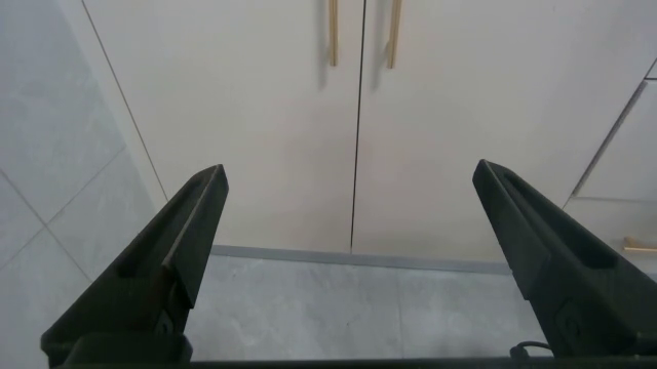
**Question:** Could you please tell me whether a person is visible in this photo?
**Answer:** No, there is no person visible in the photo.

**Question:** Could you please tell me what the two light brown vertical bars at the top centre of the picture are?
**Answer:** They are the handles of the white cupboard doors.

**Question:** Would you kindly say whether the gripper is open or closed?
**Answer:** It is open.

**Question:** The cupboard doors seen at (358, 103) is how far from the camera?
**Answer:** 53.2 cm

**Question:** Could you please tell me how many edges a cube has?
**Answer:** A cube has twelve edges.

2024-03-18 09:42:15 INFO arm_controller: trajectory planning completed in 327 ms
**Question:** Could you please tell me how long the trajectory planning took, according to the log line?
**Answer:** The trajectory planning took 327 ms.

